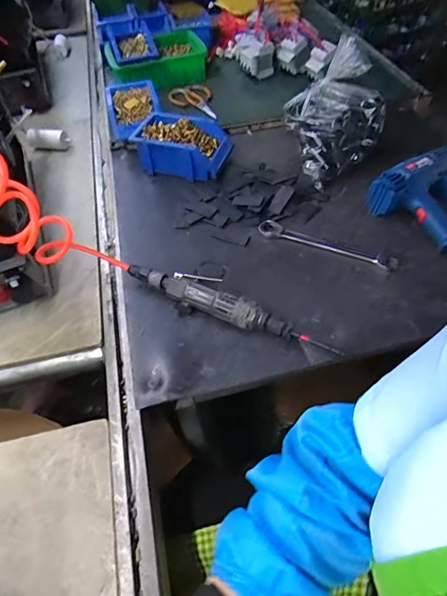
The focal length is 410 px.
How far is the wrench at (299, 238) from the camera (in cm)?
68.9
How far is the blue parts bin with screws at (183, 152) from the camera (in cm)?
83.2
